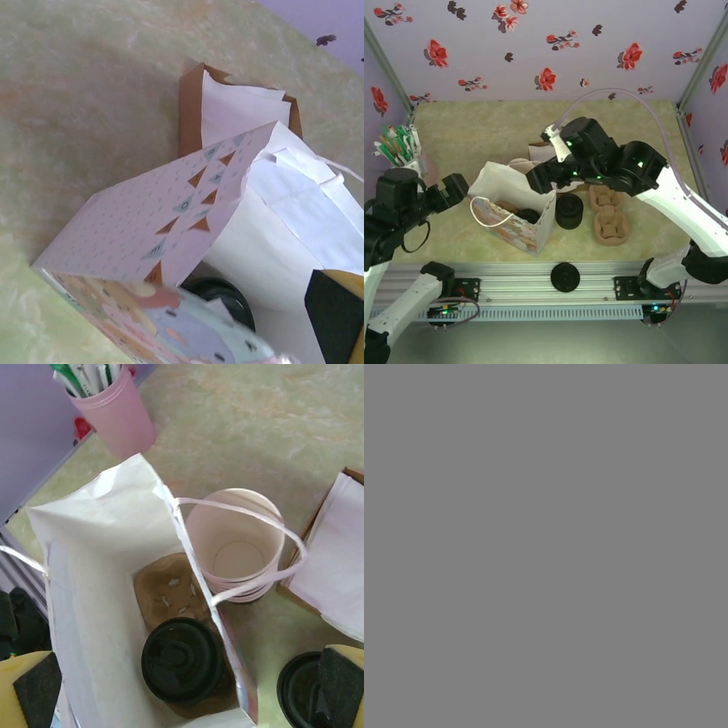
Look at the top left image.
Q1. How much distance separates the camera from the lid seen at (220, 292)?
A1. Roughly 30.5 centimeters from the viewpoint.

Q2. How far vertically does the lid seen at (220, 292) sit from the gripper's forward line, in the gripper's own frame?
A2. Around 18.2 centimeters down, I think.

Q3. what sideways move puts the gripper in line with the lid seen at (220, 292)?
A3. I'd say 7.0 centimeters to the right.

